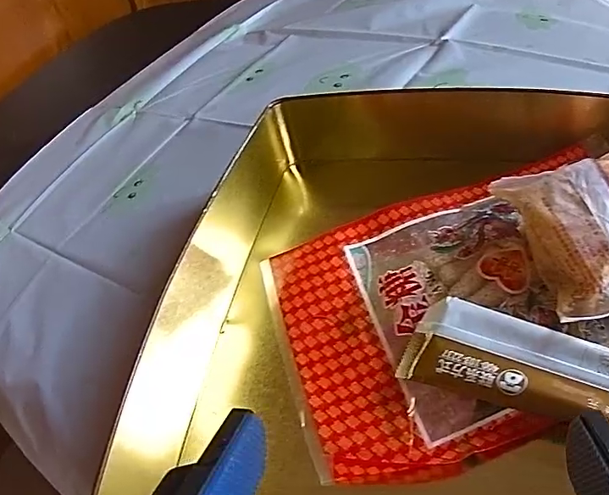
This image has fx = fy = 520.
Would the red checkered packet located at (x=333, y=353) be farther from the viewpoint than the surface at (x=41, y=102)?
nope
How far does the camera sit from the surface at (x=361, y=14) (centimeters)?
51.3 cm
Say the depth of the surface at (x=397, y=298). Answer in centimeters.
24.2 cm
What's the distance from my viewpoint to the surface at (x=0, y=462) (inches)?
34.8 in
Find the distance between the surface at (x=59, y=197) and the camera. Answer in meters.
0.407 m
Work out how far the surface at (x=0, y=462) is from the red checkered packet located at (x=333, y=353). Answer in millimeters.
1001 mm
